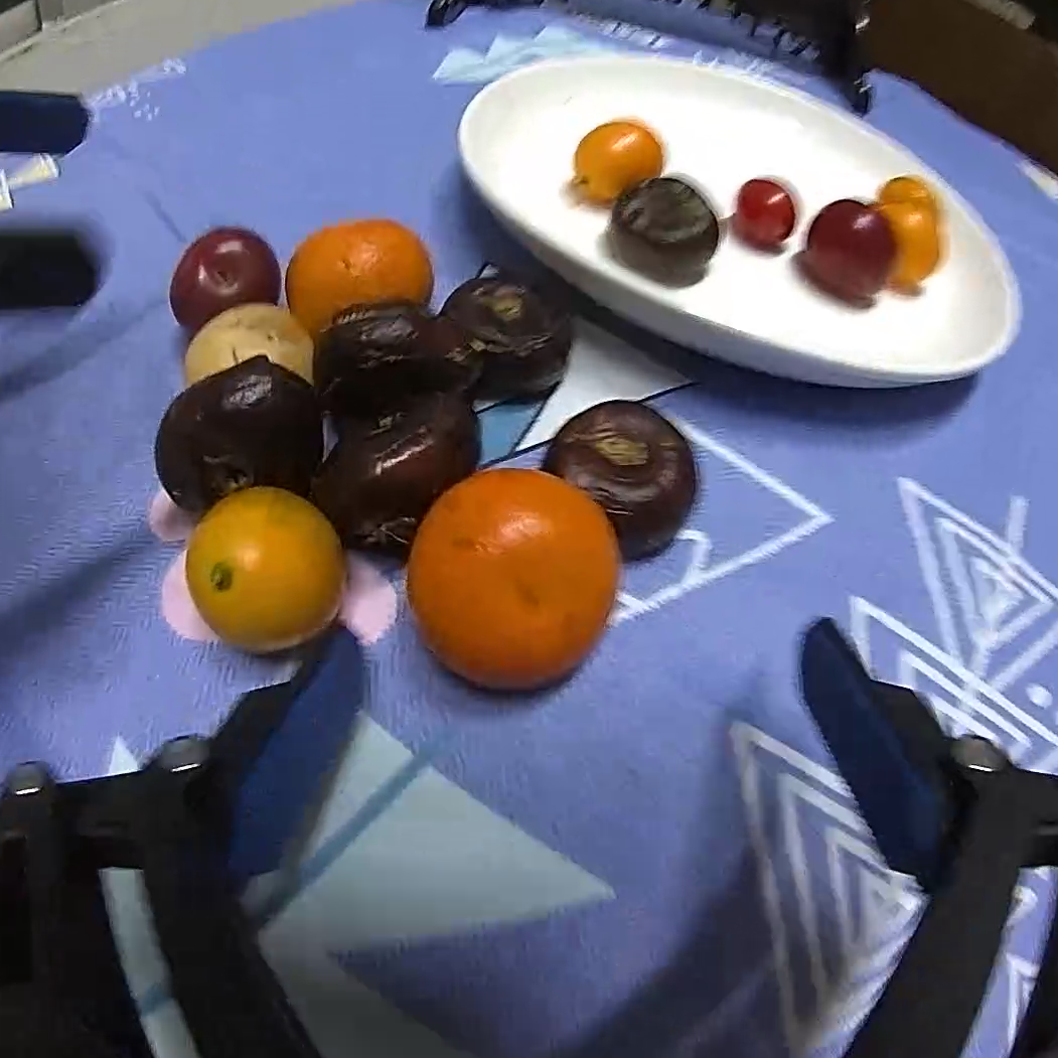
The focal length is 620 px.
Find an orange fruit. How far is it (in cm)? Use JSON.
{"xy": [515, 558], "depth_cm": 11.0}
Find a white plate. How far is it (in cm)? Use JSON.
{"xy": [728, 126], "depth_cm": 31.0}
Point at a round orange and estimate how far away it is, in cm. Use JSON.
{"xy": [264, 563], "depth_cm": 10.8}
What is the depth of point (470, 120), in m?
0.220
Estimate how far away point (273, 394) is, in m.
0.122
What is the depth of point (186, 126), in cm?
27.5
